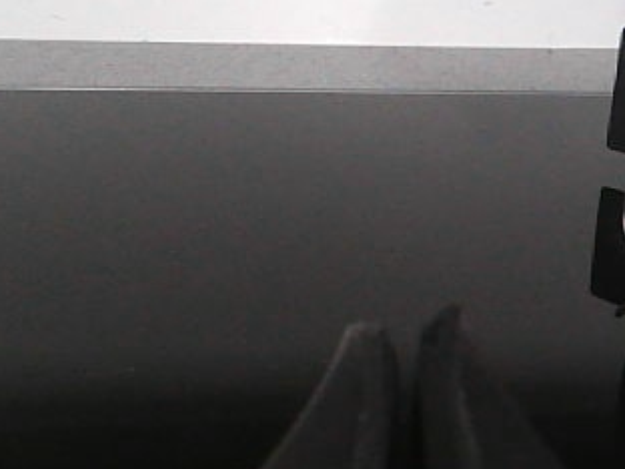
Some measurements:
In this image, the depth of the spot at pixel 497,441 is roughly 3.2 inches.
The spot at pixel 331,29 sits 21.6 inches from the camera.
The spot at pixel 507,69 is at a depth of 20.2 inches.
